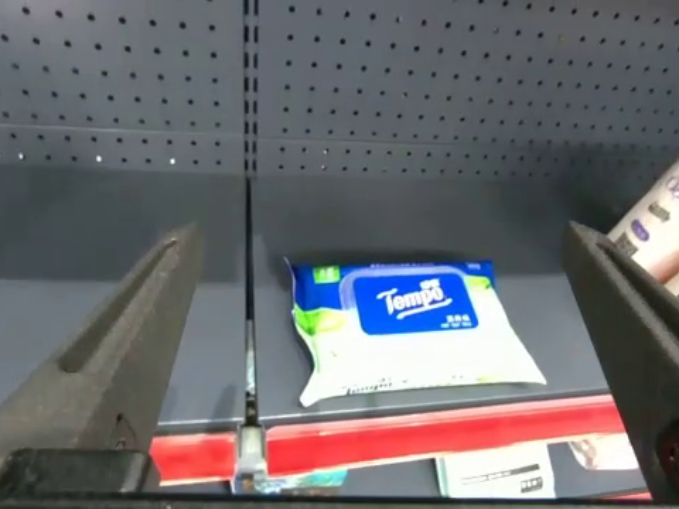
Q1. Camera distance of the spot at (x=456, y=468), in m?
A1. Roughly 0.698m.

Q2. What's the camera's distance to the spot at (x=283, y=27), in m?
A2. That's 0.427m.

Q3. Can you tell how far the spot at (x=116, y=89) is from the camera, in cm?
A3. Estimated at 44.7cm.

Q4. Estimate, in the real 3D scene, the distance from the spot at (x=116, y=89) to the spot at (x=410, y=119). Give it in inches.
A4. Just about 11.9in.

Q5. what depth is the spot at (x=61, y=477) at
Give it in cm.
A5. It's 6.1cm away.

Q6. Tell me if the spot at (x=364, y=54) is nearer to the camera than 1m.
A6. yep

